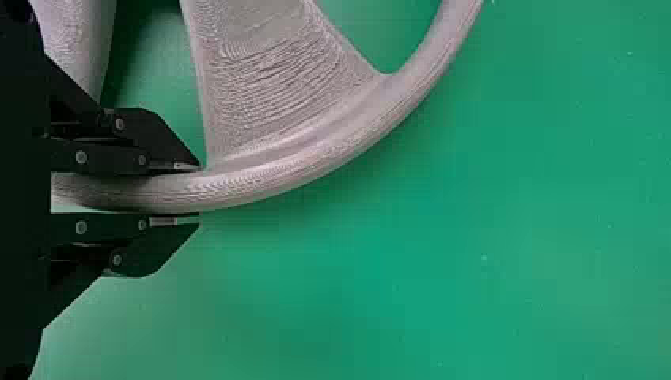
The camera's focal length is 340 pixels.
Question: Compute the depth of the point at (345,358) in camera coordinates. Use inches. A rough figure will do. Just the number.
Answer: 9

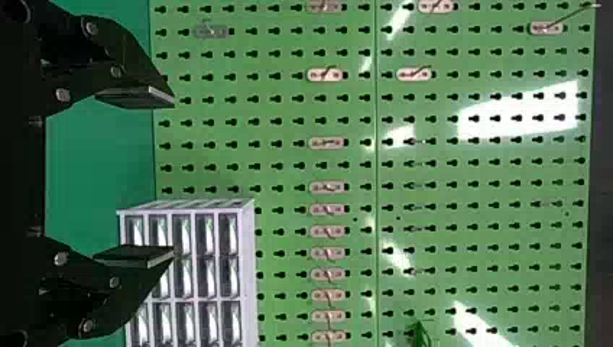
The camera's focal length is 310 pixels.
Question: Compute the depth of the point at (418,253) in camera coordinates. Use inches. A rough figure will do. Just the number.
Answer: 28

